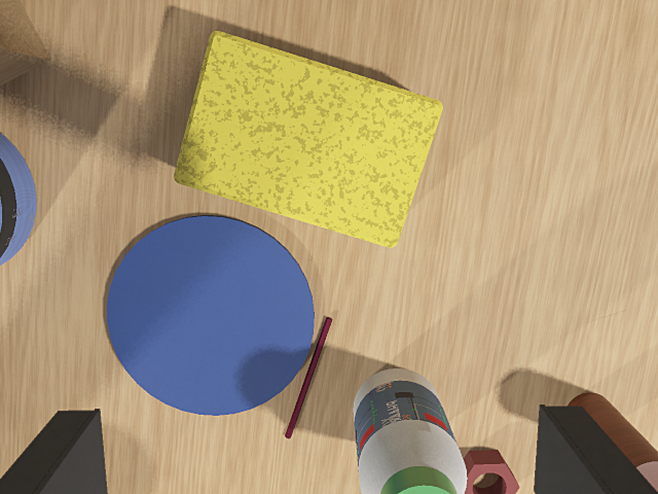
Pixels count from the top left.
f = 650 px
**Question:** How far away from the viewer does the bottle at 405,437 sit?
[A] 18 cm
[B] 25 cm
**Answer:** [B]

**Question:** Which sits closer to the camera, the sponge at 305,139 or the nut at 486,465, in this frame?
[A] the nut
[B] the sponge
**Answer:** [B]

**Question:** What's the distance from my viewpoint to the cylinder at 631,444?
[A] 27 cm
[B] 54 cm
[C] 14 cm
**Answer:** [A]

